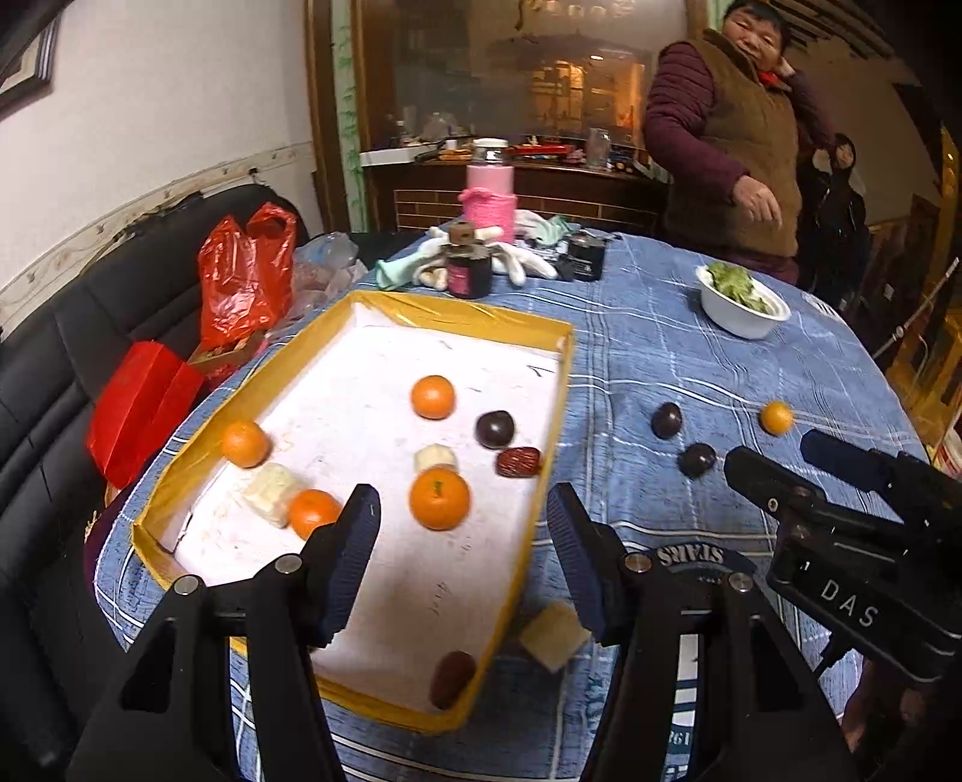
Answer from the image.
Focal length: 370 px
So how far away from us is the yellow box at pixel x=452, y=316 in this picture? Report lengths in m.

About 0.351 metres.

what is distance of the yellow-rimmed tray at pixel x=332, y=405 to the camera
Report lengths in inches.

About 11.6 inches.

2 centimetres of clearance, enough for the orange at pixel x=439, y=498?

No.

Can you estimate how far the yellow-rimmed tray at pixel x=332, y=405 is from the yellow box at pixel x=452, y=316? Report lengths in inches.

About 5.6 inches.

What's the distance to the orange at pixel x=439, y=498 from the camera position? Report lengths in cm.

About 19.8 centimetres.

